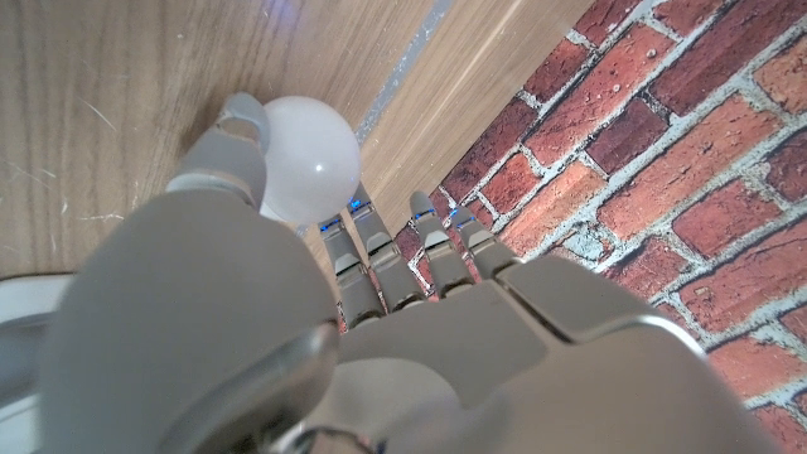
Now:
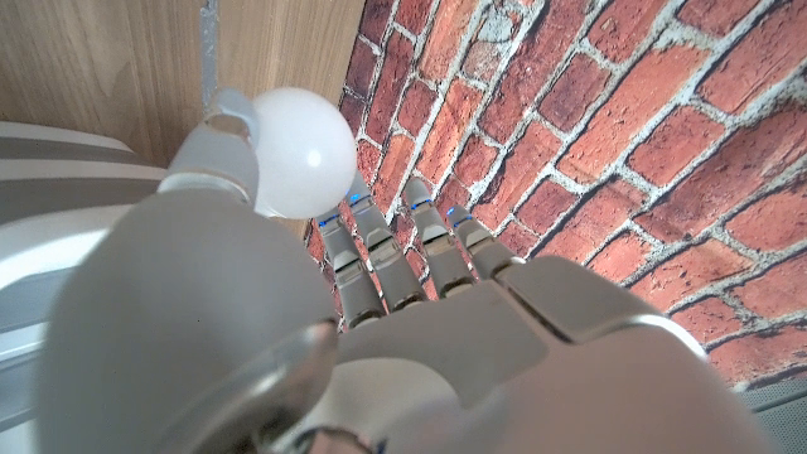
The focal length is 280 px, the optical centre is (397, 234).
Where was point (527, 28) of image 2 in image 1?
[619, 258]
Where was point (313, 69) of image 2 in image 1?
[394, 211]
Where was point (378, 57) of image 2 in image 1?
[456, 212]
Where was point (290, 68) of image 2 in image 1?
[377, 211]
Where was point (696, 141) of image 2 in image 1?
out of view
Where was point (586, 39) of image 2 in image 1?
[680, 295]
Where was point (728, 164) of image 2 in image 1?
out of view
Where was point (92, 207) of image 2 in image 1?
out of view
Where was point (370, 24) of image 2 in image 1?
[456, 182]
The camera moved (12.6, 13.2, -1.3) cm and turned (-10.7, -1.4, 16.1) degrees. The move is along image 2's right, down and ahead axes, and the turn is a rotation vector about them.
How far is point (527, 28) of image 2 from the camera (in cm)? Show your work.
In image 1: (619, 258)
Lens distortion: small, but non-square pixels can throw off triangulation
Depth: about 38.7 cm
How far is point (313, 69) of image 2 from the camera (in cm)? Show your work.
In image 1: (394, 211)
Lens distortion: small, but non-square pixels can throw off triangulation
Depth: about 47.0 cm
